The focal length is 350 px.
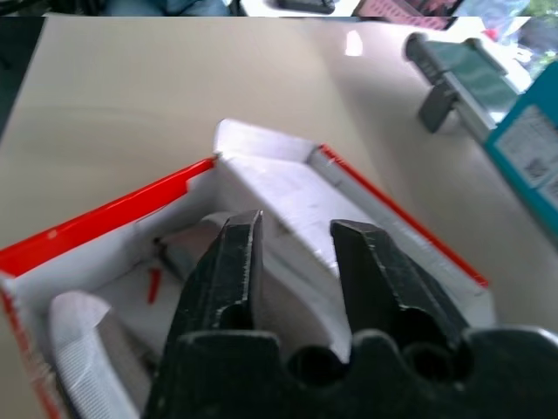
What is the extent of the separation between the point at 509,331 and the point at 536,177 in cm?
26.9

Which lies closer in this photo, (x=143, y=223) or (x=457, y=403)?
(x=457, y=403)

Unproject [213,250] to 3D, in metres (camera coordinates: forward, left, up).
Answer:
(0.077, 0.014, -0.009)

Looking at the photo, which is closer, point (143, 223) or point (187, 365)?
point (187, 365)

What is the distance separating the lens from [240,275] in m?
0.068

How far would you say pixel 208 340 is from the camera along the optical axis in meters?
0.061

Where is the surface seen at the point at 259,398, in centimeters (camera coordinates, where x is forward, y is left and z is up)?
(5.3, 0.2, -2.9)

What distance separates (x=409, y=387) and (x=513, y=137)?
314 mm

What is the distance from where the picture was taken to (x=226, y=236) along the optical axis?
3.21 inches

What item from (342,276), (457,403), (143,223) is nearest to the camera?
(457,403)

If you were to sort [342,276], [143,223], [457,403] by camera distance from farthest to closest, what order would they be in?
1. [143,223]
2. [342,276]
3. [457,403]

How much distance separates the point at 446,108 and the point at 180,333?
1.414ft

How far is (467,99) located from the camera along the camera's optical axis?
374mm

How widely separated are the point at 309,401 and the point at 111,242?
0.180m

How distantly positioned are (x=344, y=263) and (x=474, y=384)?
0.140 ft

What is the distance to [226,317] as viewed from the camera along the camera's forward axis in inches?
2.58

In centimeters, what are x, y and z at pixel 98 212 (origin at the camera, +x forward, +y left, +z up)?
(18.2, 9.3, -0.2)

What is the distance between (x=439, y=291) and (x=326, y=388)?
0.031 meters

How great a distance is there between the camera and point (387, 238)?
0.269 feet

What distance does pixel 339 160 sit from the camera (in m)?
0.278

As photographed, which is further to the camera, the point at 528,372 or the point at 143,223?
the point at 143,223

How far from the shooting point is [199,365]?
0.188 feet

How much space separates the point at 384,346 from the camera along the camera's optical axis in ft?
0.197
